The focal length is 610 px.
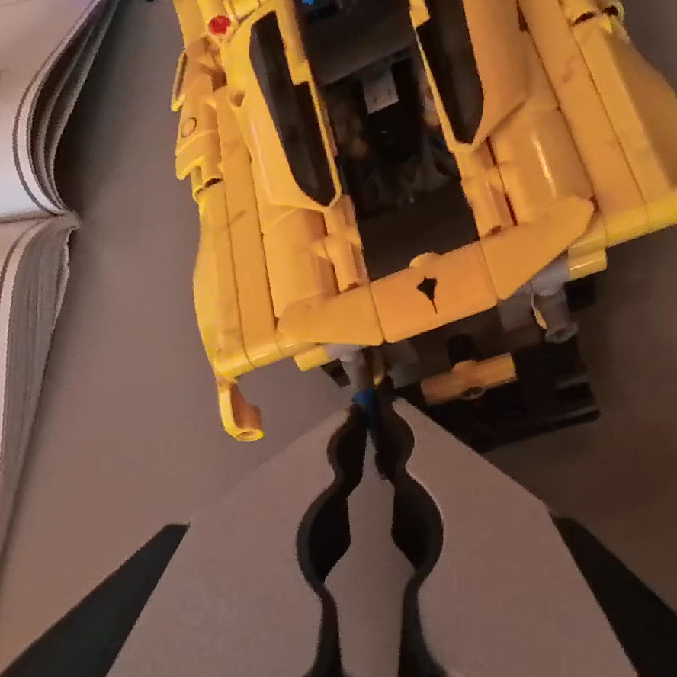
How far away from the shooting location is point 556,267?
0.129m

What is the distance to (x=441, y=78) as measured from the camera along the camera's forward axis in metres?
0.142

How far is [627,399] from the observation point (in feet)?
0.499

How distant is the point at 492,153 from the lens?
139 millimetres

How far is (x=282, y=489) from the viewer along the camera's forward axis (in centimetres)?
10.0

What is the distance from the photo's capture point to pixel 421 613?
0.073 meters

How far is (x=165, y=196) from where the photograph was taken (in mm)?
253

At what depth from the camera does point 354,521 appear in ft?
0.541

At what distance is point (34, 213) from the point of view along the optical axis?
0.853 ft
